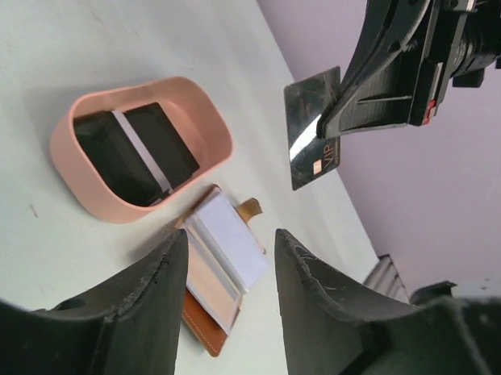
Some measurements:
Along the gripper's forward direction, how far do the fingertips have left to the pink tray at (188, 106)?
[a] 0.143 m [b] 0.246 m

b

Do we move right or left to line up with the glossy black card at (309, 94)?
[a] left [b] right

b

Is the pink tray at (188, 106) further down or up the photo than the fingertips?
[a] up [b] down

a

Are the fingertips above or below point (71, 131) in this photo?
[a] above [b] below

b

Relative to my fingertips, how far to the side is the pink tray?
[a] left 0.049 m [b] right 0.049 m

a

